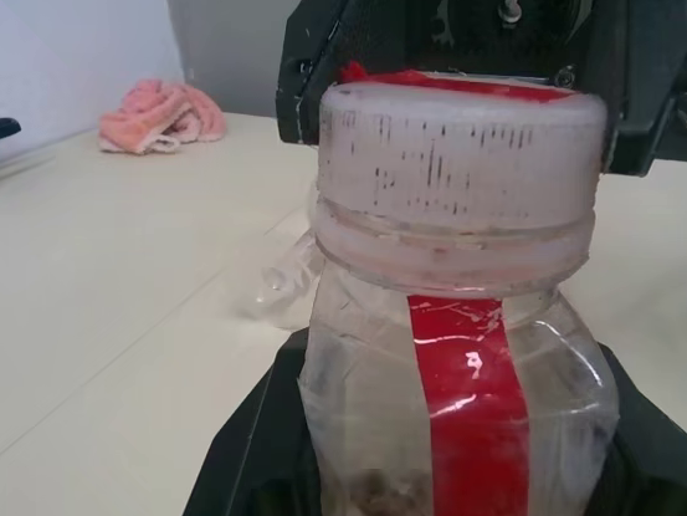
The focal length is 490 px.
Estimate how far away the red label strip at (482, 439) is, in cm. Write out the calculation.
Actual span ~ 1.1 cm
Edge pixels: (432, 444), (528, 435)
Span in pixels = sqrt((528 - 432)**2 + (444 - 435)**2) = 96 px
Depth = focal length * actual span / span in pixels = 490 * 1.1 / 96 = 5.6 cm
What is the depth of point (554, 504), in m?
0.06
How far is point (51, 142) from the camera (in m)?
0.61
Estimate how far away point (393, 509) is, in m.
0.06
